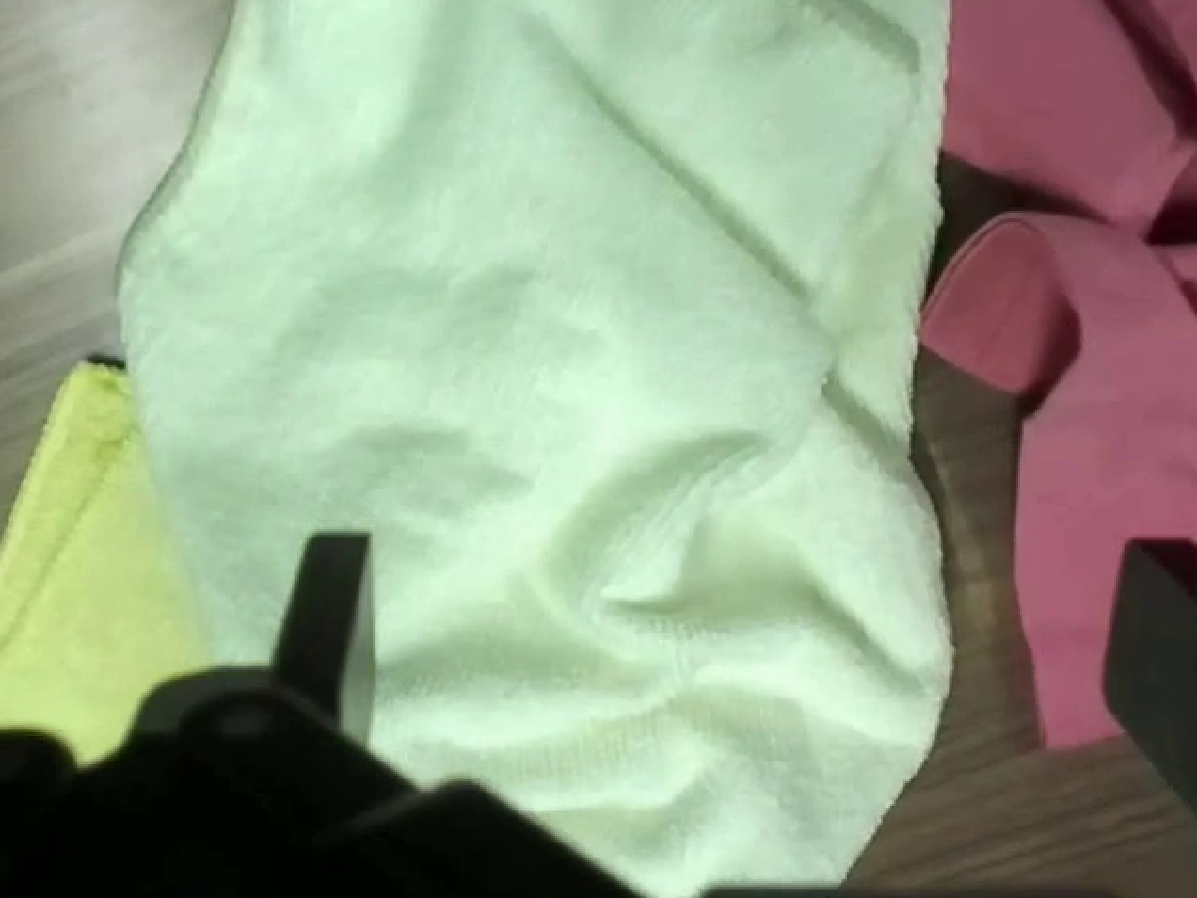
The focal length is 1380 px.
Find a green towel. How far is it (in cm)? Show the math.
Pixel: (556, 273)
Edges: (153, 198), (912, 437)
Size in the image = √((912 − 153)² + (437 − 198)²) = 796 px
Real size ≈ 18.6 cm
Distance = focal length × real size ÷ size in the image = 1380 × 18.6 ÷ 796 = 32.2 cm
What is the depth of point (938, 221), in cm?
30.2
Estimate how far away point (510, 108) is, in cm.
29.9
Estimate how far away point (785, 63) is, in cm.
28.7
